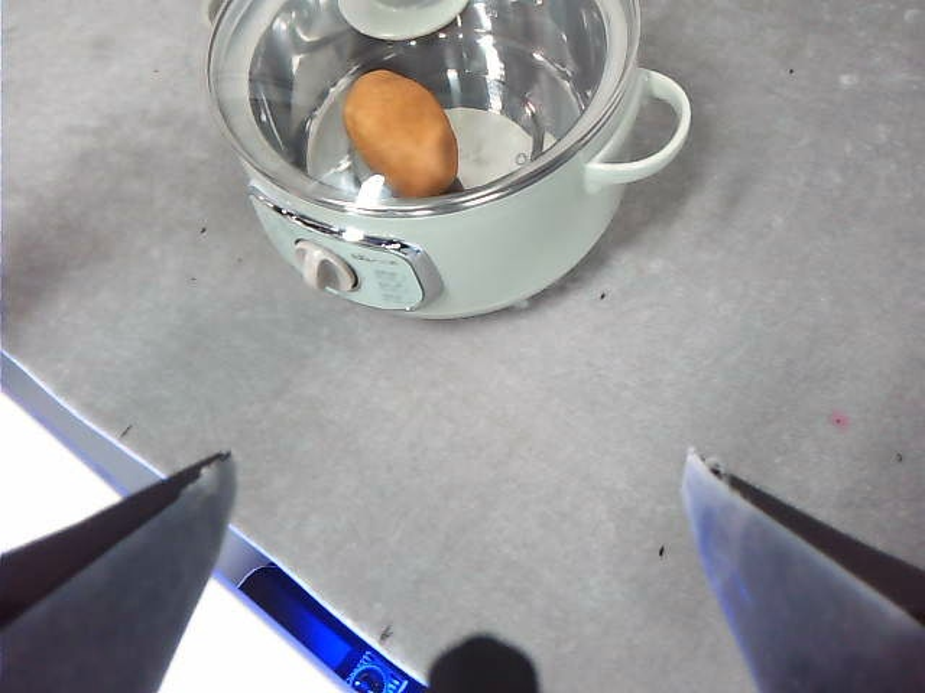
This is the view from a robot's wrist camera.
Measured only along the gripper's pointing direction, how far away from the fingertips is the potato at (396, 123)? 27.8 cm
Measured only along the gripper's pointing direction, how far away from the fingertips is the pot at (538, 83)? 37.5 cm
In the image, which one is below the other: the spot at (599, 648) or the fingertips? the spot at (599, 648)
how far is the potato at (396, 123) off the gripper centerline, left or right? left: 4.3 cm
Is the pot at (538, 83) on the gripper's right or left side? right
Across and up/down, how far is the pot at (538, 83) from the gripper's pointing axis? right: 4.6 cm, up: 7.8 cm
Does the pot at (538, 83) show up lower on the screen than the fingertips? no
